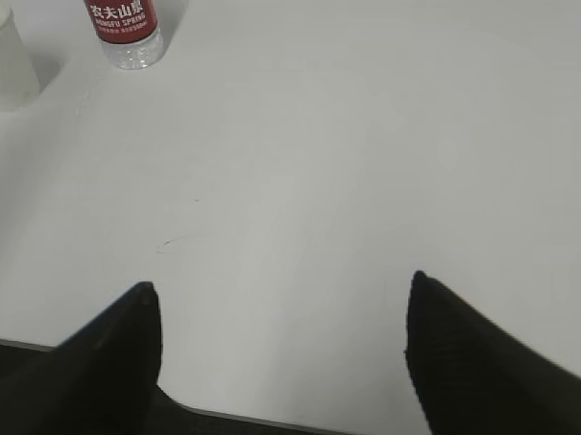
Range to the bottle at pixel column 126, row 32, in cm? 47.5 cm.
Using the camera on my hand, how far up or down is the bottle at pixel column 126, row 32 from where I point, in cm? 4.2 cm up.
From the wrist camera view, is the bottle at pixel column 126, row 32 on the gripper's left side? (yes/no) Yes.
